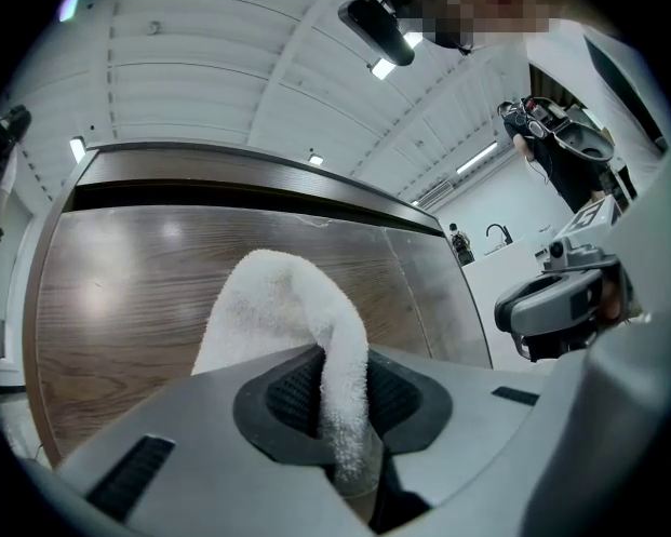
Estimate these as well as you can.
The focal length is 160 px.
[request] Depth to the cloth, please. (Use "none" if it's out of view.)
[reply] Approximately 9.6 cm.
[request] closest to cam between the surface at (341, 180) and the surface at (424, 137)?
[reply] The surface at (341, 180).
